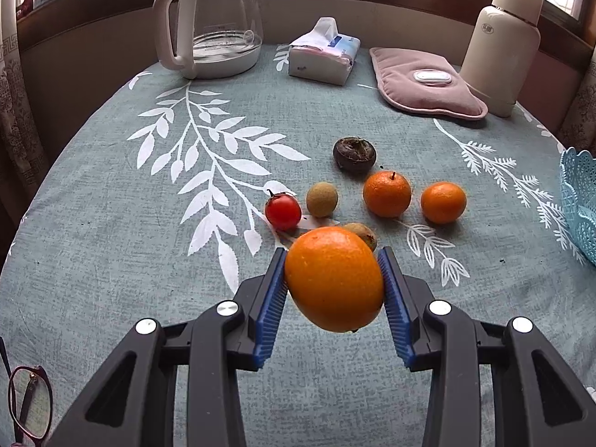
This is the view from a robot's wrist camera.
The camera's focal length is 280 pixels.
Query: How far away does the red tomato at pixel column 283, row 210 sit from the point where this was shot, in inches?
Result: 8 in.
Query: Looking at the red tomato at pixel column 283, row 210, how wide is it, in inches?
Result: 1 in.
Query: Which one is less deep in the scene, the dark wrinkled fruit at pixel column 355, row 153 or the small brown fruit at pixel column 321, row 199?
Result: The small brown fruit.
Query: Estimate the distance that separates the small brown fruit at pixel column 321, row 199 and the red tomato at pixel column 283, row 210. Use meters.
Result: 0.03 m.
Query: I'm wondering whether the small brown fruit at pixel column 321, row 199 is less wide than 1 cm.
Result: No.
